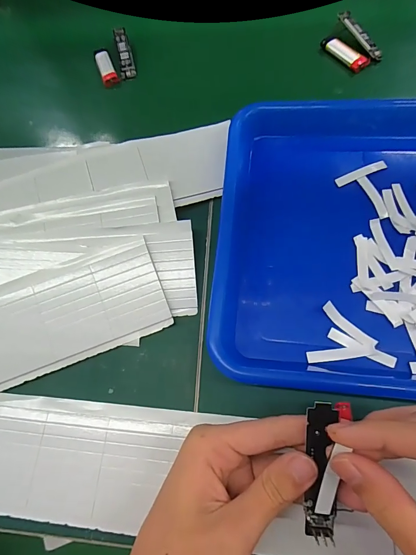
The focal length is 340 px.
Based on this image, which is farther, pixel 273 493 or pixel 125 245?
pixel 125 245

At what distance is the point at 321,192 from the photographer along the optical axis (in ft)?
0.98

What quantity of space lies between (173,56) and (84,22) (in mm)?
276

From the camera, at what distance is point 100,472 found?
241 millimetres

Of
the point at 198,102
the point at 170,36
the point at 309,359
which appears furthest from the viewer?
the point at 198,102

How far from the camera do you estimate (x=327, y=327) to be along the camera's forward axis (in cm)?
25.8

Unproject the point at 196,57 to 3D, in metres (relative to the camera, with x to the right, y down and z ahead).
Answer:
(-0.037, -0.677, 1.040)

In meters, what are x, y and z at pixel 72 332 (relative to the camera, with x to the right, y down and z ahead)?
(-0.109, 0.044, 0.272)

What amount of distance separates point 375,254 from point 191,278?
150mm

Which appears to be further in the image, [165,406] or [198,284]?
[198,284]

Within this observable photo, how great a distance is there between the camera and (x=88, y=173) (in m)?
0.31

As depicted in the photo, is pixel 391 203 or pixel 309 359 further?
pixel 391 203

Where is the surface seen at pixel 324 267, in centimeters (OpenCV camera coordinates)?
(9.5, -0.9, 27.5)

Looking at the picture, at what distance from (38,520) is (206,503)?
13.9cm

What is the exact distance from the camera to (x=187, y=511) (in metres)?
0.18

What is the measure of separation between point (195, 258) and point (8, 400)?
0.19 metres

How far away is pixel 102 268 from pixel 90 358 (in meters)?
0.07

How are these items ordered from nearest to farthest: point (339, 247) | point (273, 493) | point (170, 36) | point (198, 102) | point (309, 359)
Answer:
point (273, 493) < point (309, 359) < point (339, 247) < point (170, 36) < point (198, 102)

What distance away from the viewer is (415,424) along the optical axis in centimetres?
14.9

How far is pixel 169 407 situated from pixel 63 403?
0.08m

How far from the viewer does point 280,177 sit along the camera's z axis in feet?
0.99

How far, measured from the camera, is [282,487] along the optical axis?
0.590 feet

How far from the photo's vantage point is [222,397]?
10.15 inches
